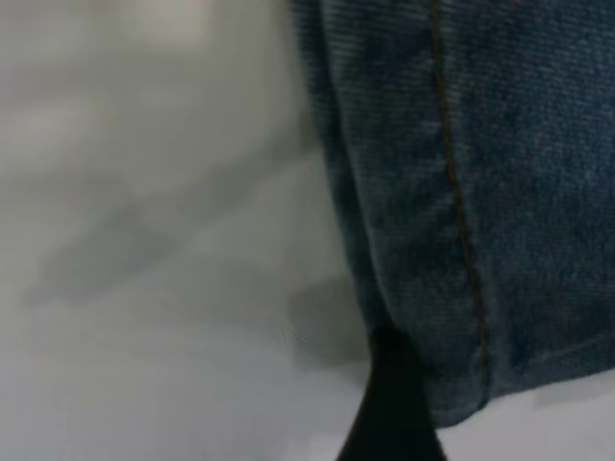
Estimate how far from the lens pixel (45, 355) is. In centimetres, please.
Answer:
12.4 centimetres
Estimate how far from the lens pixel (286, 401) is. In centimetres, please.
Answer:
13.1 centimetres
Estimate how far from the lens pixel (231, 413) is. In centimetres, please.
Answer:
13.1 centimetres
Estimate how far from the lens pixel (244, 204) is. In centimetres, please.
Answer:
11.5 centimetres
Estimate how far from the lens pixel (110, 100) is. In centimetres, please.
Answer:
10.7 centimetres
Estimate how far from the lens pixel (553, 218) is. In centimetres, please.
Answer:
11.9 centimetres
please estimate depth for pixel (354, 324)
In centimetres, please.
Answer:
12.5 centimetres
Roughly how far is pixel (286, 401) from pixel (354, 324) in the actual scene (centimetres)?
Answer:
2.4 centimetres
